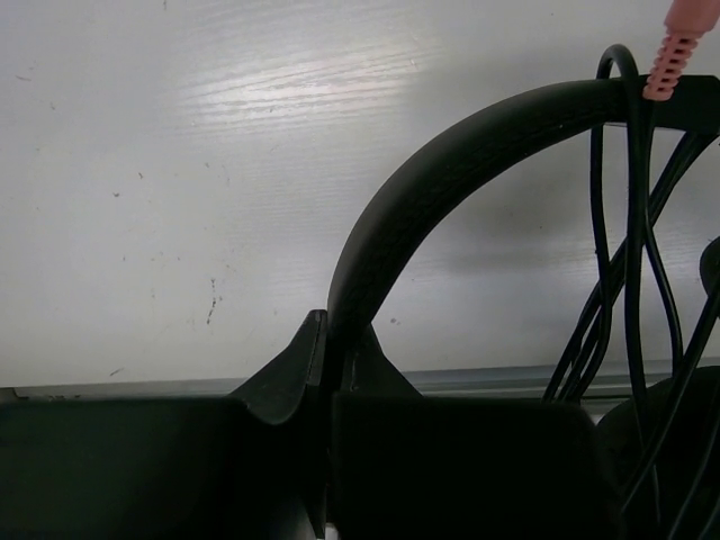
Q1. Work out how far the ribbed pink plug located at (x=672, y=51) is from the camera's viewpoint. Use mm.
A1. 92

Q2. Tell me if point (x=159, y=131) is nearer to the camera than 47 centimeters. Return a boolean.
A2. True

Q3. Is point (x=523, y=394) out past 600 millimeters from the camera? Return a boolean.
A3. False

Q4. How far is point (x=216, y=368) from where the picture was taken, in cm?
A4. 36.4

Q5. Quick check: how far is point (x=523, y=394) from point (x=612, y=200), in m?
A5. 0.154

